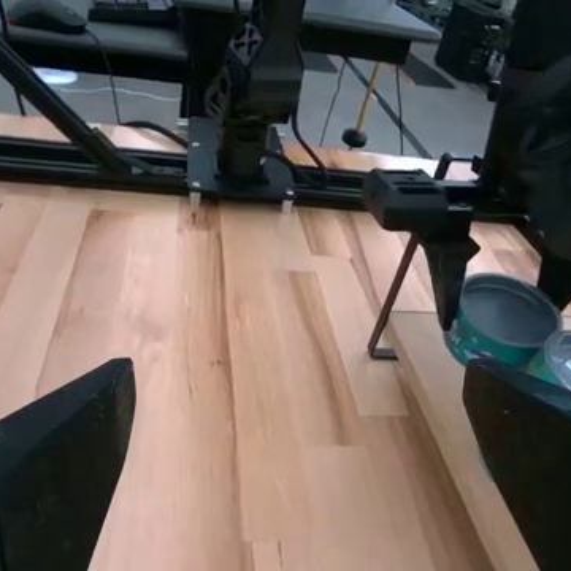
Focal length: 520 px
The can at (x=508, y=319) lies to the gripper's right.
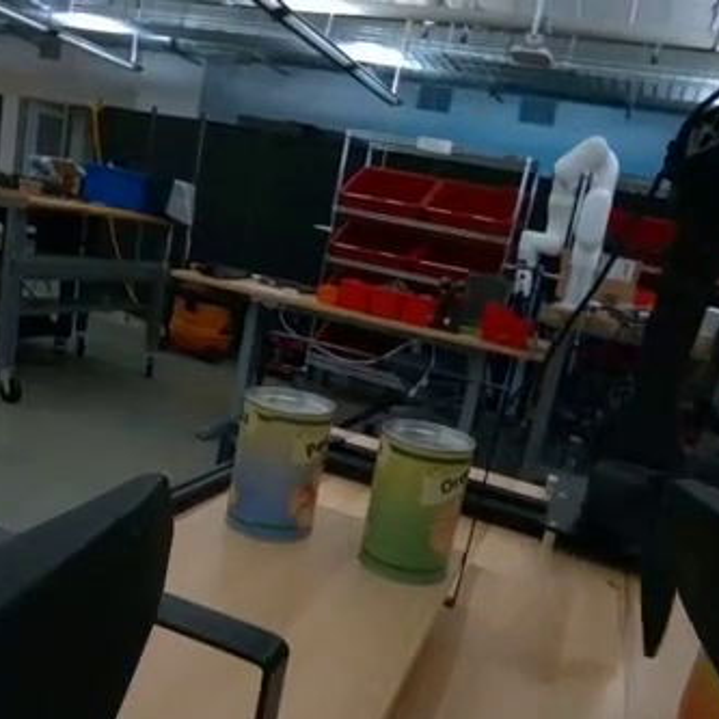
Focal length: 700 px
The can at (x=286, y=422) lies to the gripper's left.
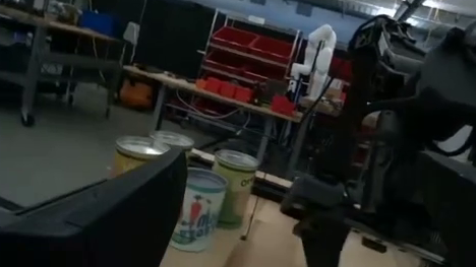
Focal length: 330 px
The can at (x=206, y=183) lies to the gripper's left.
